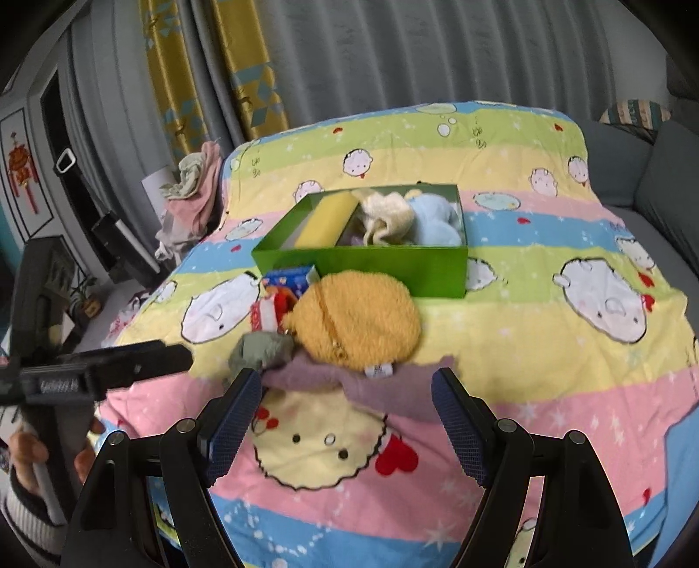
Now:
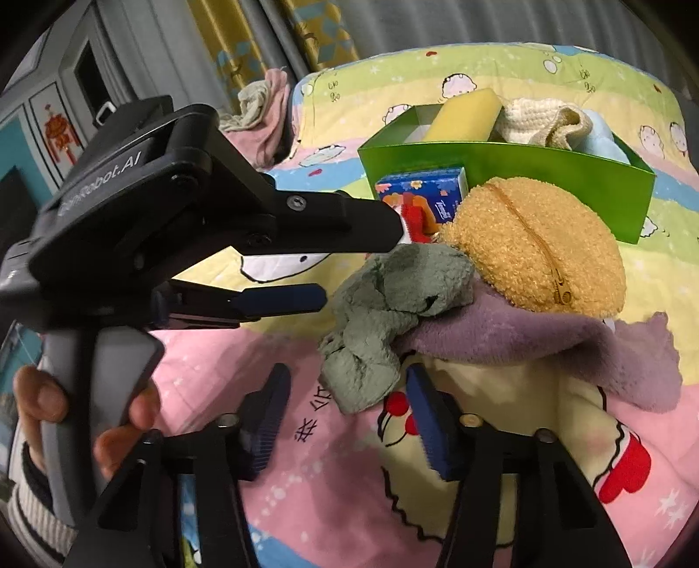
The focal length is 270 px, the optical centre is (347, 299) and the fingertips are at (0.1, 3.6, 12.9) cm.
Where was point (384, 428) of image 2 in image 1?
[255, 426]
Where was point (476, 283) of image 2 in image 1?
[295, 349]
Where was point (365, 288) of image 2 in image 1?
[235, 355]
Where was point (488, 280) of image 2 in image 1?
[303, 347]
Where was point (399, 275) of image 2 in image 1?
[248, 348]
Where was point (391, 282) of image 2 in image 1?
[246, 352]
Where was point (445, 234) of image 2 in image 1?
[285, 320]
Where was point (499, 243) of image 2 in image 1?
[307, 327]
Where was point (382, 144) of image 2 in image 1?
[267, 248]
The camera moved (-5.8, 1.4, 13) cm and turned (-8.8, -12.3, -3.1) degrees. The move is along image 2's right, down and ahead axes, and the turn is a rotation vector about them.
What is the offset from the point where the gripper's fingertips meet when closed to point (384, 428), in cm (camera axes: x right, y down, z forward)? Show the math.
In image 1: (255, 426)
Lens distortion: too large to triangulate
Depth by eye ≈ 12.3 cm
Right of the camera ≈ 1.9 cm
Down from the camera ≈ 6.5 cm
From the fingertips = (right, down, depth) - fingertips = (1.9, 6.5, 12.3) - (0.1, 3.6, 12.9) = (1.8, 2.9, -0.6) cm
Between the fingers? no
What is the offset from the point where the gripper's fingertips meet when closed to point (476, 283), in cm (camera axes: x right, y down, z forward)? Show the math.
In image 1: (295, 349)
Lens distortion: too large to triangulate
Depth by eye ≈ 11.9 cm
Right of the camera ≈ 6.2 cm
Down from the camera ≈ -0.7 cm
From the fingertips = (right, down, depth) - fingertips = (6.2, -0.7, 11.9) - (0.1, 3.6, 12.9) = (6.1, -4.3, -1.0) cm
Between the fingers? no
